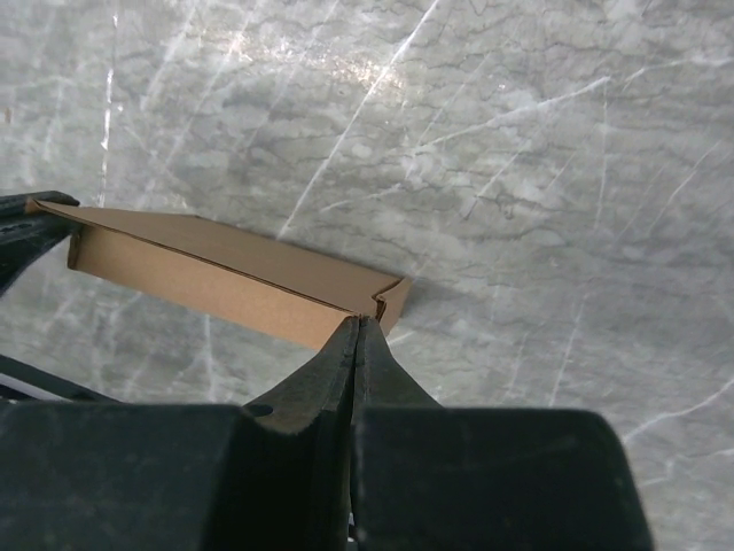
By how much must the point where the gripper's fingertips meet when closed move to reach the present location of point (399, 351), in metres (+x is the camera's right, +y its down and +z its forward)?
(0.019, 0.026, 0.106)

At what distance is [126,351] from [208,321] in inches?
2.72

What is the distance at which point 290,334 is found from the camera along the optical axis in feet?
0.55

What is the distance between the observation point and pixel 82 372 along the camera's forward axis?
312 millimetres

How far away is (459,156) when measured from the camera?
0.733 ft

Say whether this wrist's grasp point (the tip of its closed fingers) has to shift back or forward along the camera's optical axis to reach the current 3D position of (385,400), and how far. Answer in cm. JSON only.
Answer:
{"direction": "back", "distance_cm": 6.7}

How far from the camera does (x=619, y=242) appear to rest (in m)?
0.22

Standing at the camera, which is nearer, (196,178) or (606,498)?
(606,498)

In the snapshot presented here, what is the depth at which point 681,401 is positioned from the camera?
22.8 centimetres

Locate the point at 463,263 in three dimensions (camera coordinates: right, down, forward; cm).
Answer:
(4.6, -0.5, 23.5)

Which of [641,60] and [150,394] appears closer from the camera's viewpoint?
[641,60]

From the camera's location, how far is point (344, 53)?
0.22 meters

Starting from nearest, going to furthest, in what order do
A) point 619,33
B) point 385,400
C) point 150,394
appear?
1. point 385,400
2. point 619,33
3. point 150,394

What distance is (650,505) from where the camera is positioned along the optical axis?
245 millimetres

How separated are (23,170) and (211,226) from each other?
5.89 inches

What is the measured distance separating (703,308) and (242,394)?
260mm

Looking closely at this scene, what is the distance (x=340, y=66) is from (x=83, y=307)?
22.9cm

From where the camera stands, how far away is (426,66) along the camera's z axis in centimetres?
21.7

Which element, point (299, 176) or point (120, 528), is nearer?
point (120, 528)

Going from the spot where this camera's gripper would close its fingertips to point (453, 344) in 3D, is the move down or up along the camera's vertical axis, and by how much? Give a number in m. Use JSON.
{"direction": "down", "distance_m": 0.021}

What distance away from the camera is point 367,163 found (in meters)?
0.23

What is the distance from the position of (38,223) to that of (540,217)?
0.701 feet

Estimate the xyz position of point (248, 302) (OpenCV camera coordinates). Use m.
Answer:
(-0.047, 0.011, 0.166)

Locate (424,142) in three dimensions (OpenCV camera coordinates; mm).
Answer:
(25, -65, 225)

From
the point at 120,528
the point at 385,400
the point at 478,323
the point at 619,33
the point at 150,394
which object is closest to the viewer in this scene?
the point at 120,528

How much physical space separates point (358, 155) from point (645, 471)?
228 millimetres

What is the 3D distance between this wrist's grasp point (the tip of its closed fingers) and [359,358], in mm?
42
